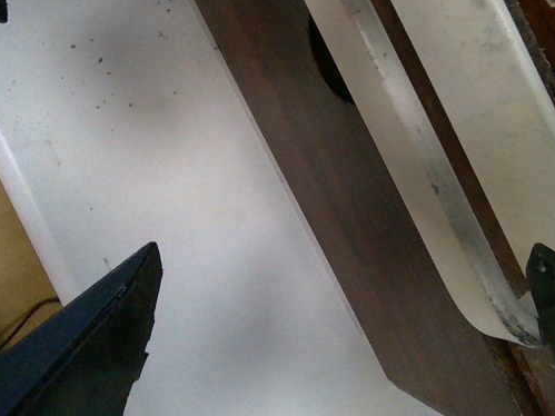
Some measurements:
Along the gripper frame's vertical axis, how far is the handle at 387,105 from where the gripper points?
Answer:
Up: 0.031 metres
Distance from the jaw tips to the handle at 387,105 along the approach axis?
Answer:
About 0.013 metres
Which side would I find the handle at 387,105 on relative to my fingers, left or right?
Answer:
Right
